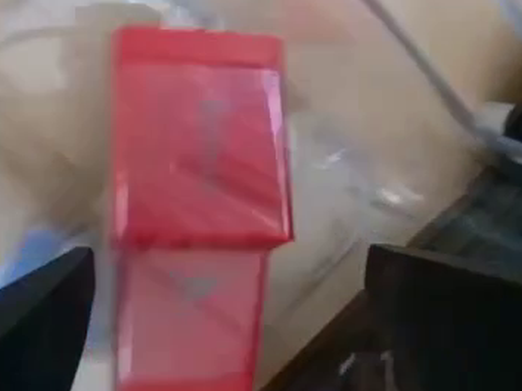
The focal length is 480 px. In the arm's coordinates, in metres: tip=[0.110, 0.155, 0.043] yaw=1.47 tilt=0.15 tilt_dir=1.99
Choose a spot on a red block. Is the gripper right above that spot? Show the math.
Red block: pixel (201, 137)
Going straight down, the gripper lands at: (220, 233)
Gap right in the picture: about -0.005 m
Gap up in the picture: about 0.025 m
Picture right, in the arm's axes = (cos(yaw), sin(yaw)) = (cos(1.47), sin(1.47)) = (0.101, 0.995)
Picture up, in the arm's axes = (-sin(yaw), cos(yaw)) = (-0.995, 0.101)
Move = gap right * picture right + gap up * picture up = -0.005 * (0.101, 0.995) + 0.025 * (-0.995, 0.101) = (-0.025, -0.002) m
Goal = tip + move = (0.110, 0.155) + (-0.025, -0.002) = (0.085, 0.153) m
Length of the move = sqrt((-0.025)^2 + (-0.002)^2) = 0.025 m
Lined up (within 0.02 m)? 0.025 >= 0.02, so no
